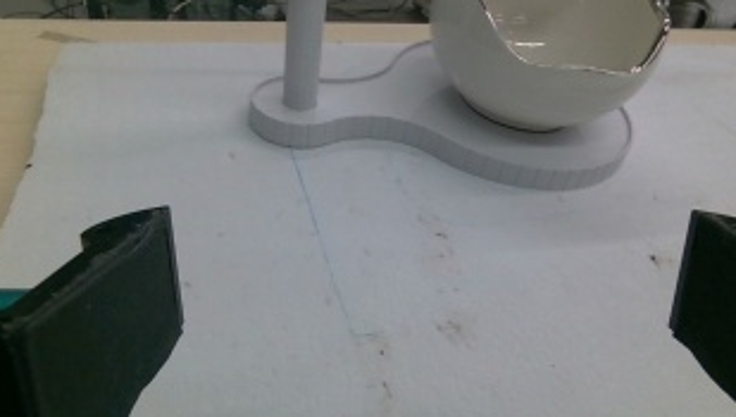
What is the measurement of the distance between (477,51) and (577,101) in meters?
0.060

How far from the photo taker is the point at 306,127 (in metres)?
0.292

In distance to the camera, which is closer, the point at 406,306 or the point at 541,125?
the point at 406,306

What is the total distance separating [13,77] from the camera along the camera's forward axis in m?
0.343

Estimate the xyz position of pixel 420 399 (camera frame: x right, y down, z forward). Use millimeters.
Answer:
(20, 71, 195)

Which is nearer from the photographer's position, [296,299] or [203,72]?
[296,299]

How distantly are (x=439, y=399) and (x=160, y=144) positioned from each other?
0.643 ft

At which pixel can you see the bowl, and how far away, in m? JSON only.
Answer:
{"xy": [549, 27], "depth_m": 0.352}

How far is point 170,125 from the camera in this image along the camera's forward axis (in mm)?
296

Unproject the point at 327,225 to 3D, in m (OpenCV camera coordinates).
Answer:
(-0.020, 0.008, 0.255)

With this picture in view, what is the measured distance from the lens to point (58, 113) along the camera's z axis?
291mm

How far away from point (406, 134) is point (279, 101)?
0.077 meters

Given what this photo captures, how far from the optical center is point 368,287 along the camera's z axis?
23.0cm

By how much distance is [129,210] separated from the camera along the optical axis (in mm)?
244

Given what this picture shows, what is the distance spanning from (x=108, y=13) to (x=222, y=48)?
1.188 m

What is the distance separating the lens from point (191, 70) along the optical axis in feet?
1.124

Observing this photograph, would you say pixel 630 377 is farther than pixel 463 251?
No

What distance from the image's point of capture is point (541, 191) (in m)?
0.298
